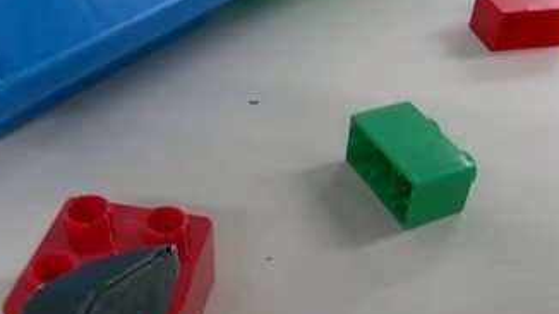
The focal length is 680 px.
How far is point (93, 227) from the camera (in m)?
0.129
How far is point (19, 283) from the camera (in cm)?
12.0
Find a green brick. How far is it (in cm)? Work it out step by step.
Location: (412, 167)
Edge pixels: (368, 112), (455, 214)
Apparent size = √((455 - 368)² + (214 - 112)²) = 134 px
Physical size ≈ 3.5 cm
Depth = focal length · physical size / apparent size = 680 · 3.5 / 134 = 17.8 cm
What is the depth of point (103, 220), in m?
0.130
